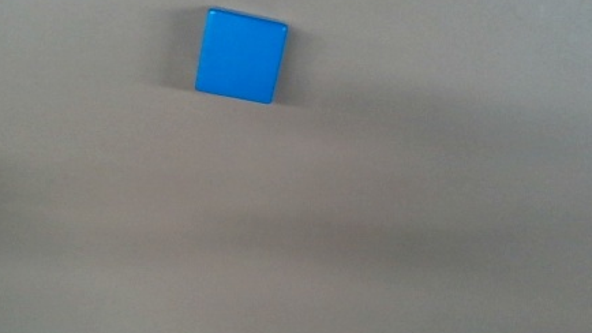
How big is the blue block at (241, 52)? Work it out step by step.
True span ≈ 4.9 cm
Opposite edges: (233, 96), (249, 15)
Span in pixels = sqrt((249 - 233)^2 + (96 - 15)^2) = 83 px
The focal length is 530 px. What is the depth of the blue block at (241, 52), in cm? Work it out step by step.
Distance from the camera = focal length * true span / span in pixels = 530 * 4.9 / 83 = 31.3 cm
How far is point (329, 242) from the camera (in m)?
0.432
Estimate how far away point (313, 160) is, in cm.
40.5
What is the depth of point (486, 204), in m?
0.425
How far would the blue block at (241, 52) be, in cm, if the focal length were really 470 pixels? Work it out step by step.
Distance from the camera = focal length * true span / span in pixels = 470 * 4.9 / 83 = 27.7 cm
